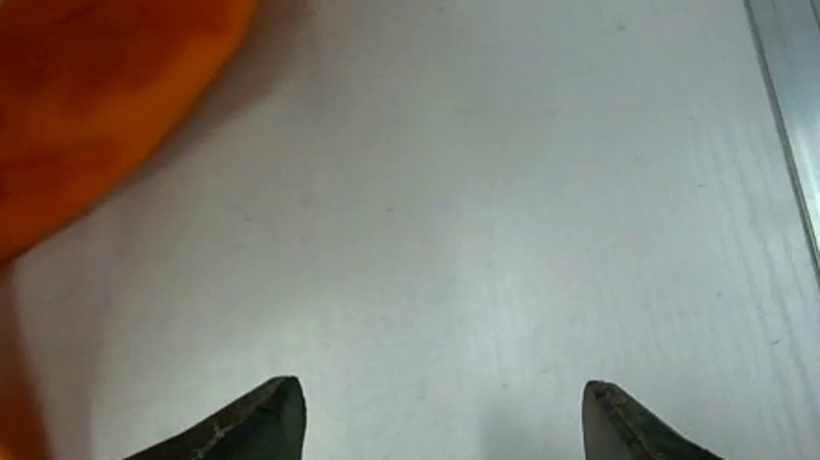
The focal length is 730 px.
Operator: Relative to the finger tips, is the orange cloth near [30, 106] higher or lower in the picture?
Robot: Higher.
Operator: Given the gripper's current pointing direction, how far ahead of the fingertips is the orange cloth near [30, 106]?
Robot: 0.17 metres.
